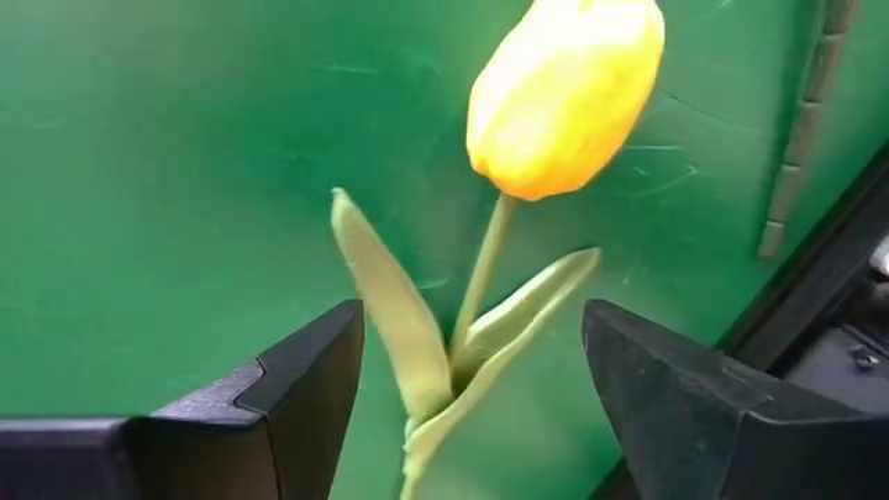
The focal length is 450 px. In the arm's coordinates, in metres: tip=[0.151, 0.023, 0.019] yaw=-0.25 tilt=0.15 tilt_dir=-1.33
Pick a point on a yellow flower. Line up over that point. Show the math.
Yellow flower: pixel (563, 85)
Going straight down, the gripper lands at: (468, 251)
Offset right in the picture ≈ 0.014 m
Offset up in the picture ≈ 0.054 m
Picture right, in the arm's axes = (cos(yaw), sin(yaw)) = (cos(-0.25), sin(-0.25)) = (0.969, -0.247)
Picture up, in the arm's axes = (-sin(yaw), cos(yaw)) = (0.247, 0.969)
Move = offset right × picture right + offset up × picture up = 0.014 × (0.969, -0.247) + 0.054 × (0.247, 0.969) = (0.027, 0.049) m
Target = tip + move = (0.151, 0.023) + (0.027, 0.049) = (0.178, 0.072) m
Distance to move = √(0.027² + 0.049²) = 0.056 m
Lined up already (within 0.02 m)? 0.056 ≥ 0.02, so no
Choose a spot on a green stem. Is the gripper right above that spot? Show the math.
Green stem: pixel (502, 214)
Going straight down, the gripper lands at: (468, 251)
Offset right in the picture ≈ 0.010 m
Offset up in the picture ≈ 0.013 m
Picture right, in the arm's axes = (cos(yaw), sin(yaw)) = (cos(-0.25), sin(-0.25)) = (0.969, -0.247)
Picture up, in the arm's axes = (-sin(yaw), cos(yaw)) = (0.247, 0.969)
Move = offset right × picture right + offset up × picture up = 0.010 × (0.969, -0.247) + 0.013 × (0.247, 0.969) = (0.013, 0.010) m
Target = tip + move = (0.151, 0.023) + (0.013, 0.010) = (0.164, 0.033) m
Distance to move = √(0.013² + 0.010²) = 0.016 m
Lined up (within 0.02 m)? 0.016 < 0.02, so yes
